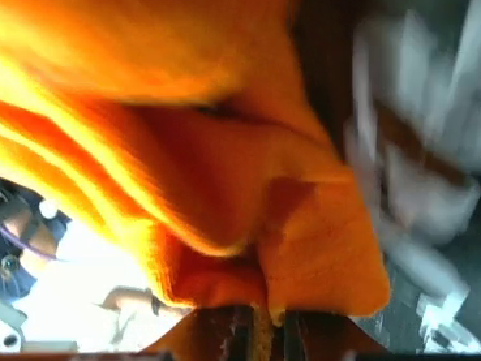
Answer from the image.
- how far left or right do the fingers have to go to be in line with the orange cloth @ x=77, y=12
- Left: 2.1 centimetres
